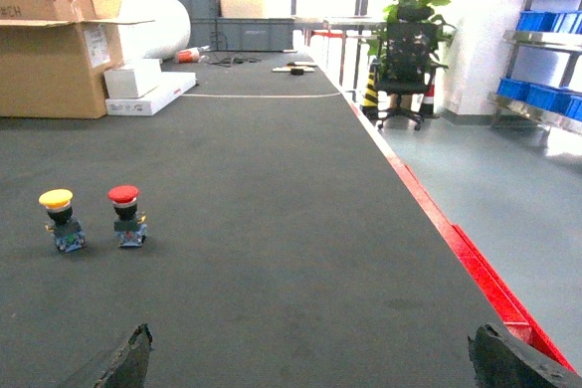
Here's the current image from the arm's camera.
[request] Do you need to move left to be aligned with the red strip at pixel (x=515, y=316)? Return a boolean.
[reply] False
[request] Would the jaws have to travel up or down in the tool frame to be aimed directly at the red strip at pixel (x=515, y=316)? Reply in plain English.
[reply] Shift down.
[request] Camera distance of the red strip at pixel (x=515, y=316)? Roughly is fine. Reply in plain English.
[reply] Roughly 436 mm.
